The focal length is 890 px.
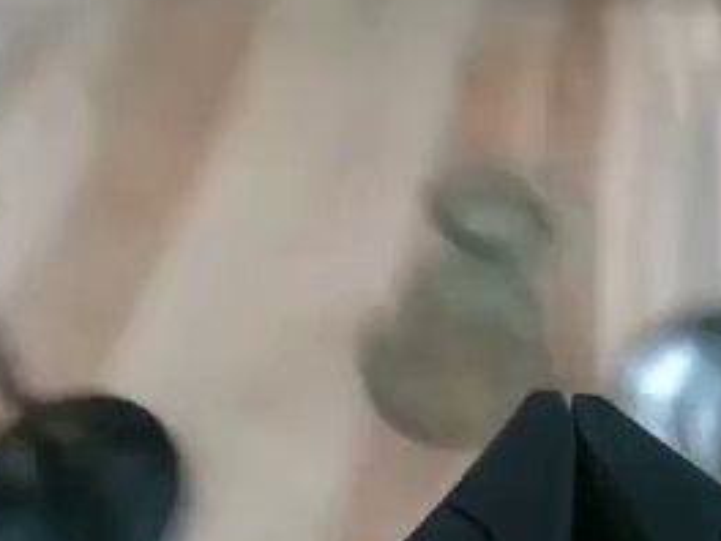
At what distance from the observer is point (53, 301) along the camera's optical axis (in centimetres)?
33.3

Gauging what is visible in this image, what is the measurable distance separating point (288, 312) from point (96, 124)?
0.12 metres

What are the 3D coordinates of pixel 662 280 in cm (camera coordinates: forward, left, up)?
(34.7, -12.3, -0.4)

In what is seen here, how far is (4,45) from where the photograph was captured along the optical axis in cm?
41.2

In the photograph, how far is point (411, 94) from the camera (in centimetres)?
40.6

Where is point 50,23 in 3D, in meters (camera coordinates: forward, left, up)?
(0.422, 0.137, 0.111)

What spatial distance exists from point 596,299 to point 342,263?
0.328ft

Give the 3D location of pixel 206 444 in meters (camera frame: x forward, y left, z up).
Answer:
(0.301, 0.049, -0.057)

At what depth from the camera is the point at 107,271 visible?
341 millimetres

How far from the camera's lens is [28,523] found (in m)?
0.27

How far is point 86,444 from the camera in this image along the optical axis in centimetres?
28.5

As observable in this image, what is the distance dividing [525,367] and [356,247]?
83 millimetres

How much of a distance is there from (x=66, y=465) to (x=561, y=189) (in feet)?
0.71

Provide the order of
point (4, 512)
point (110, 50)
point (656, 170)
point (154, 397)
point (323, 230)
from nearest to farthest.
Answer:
point (4, 512), point (154, 397), point (323, 230), point (656, 170), point (110, 50)

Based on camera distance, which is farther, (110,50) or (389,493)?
(110,50)

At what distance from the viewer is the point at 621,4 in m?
0.45

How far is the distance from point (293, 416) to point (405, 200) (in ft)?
0.35

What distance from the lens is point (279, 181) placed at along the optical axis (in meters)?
0.37

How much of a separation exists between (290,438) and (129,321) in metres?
0.07

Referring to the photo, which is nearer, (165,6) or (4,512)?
(4,512)

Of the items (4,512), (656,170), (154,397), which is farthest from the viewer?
(656,170)

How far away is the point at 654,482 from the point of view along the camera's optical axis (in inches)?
2.98

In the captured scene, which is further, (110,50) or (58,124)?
(110,50)
